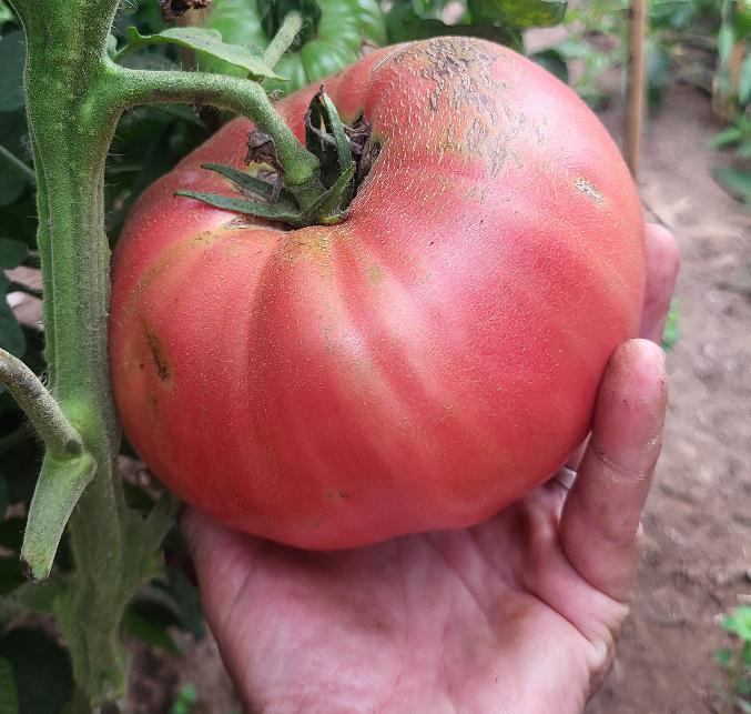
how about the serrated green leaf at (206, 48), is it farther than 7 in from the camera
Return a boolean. True
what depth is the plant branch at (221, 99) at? About 11.6 in from the camera.
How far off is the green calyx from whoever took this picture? About 12.5 in from the camera.
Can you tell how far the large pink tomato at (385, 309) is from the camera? That's 11.3 in.
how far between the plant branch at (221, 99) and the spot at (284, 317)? Roughly 2.1 in in a straight line.
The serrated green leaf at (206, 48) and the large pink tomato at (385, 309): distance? About 2.8 in, straight-line.
